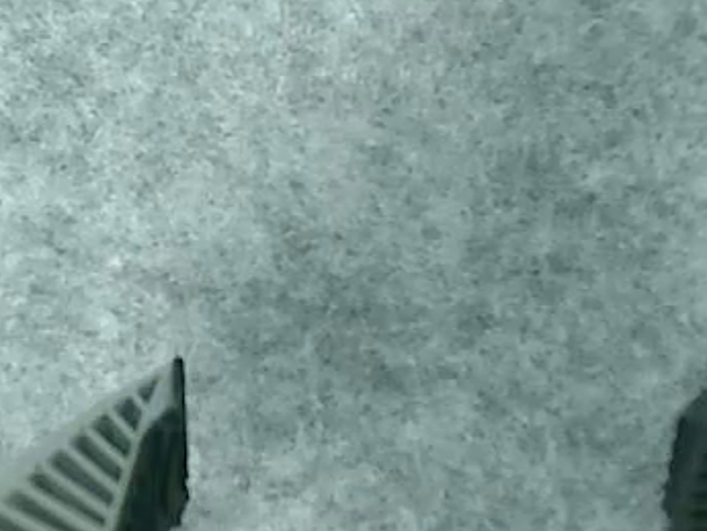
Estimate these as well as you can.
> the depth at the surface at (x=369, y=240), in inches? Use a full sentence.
In camera coordinates, the surface at (x=369, y=240) has a depth of 6.3 in.
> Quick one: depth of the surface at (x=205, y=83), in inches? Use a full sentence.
Measured from the camera, the surface at (x=205, y=83) is 6.0 in away.
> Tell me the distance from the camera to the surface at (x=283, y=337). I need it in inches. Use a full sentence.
From the viewpoint of this photo, the surface at (x=283, y=337) is 6.3 in away.
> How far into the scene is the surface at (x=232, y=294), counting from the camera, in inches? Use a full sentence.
In camera coordinates, the surface at (x=232, y=294) has a depth of 6.2 in.
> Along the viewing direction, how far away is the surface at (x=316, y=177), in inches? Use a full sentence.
The surface at (x=316, y=177) is at a depth of 6.2 in.
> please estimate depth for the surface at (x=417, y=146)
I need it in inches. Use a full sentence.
The surface at (x=417, y=146) lies at roughly 6.4 in from the camera.
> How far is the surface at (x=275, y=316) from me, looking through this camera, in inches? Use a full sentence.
Relative to the camera, the surface at (x=275, y=316) sits at a depth of 6.2 in.
